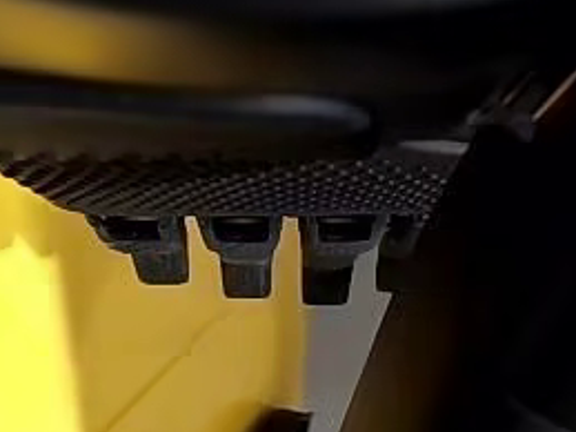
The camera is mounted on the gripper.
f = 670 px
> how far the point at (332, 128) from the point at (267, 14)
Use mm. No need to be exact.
15mm
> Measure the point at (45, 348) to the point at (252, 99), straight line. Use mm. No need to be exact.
246mm
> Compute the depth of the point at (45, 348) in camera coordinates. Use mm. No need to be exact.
282mm
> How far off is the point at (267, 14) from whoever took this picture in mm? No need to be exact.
57mm
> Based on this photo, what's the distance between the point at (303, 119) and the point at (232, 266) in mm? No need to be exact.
88mm
